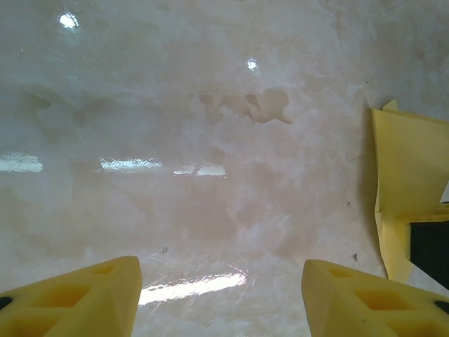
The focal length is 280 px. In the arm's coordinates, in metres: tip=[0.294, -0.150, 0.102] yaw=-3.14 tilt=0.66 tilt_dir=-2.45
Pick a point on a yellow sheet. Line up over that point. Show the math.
Yellow sheet: at (412, 142)
Where the gripper would land: (148, 219)
Error right in the image ≈ 0.238 m
Error up in the image ≈ 0.054 m
Image right, in the arm's axes = (cos(yaw), sin(yaw)) = (cos(-3.14), sin(-3.14)) = (-1.000, -0.002)
Image up, in the arm's axes = (-sin(yaw), cos(yaw)) = (0.002, -1.000)
Move = error right × image right + error up × image up = 0.238 × (-1.000, -0.002) + 0.054 × (0.002, -1.000) = (-0.238, -0.054) m
Goal = tip + move = (0.294, -0.150) + (-0.238, -0.054) = (0.056, -0.204) m
Length of the move = √((-0.238)² + (-0.054)²) = 0.244 m
Lined up before moving (within 0.02 m)? 0.244 ≥ 0.02, so no
